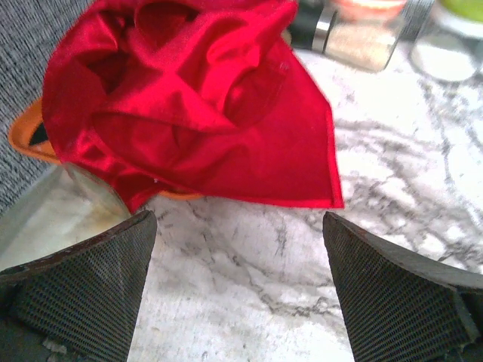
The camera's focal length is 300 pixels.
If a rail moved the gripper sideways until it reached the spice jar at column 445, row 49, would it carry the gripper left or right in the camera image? Right
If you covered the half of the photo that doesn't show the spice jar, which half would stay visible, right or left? Right
